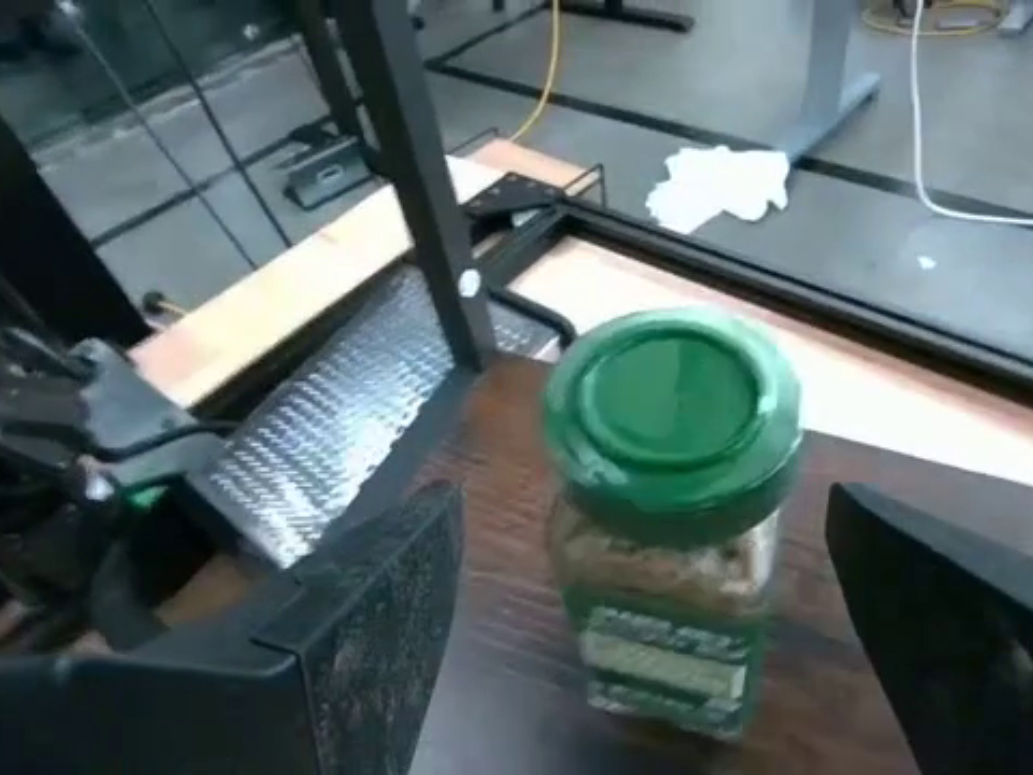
Does the green-lidded spice jar measure less than 1 inch from side to side? -> No
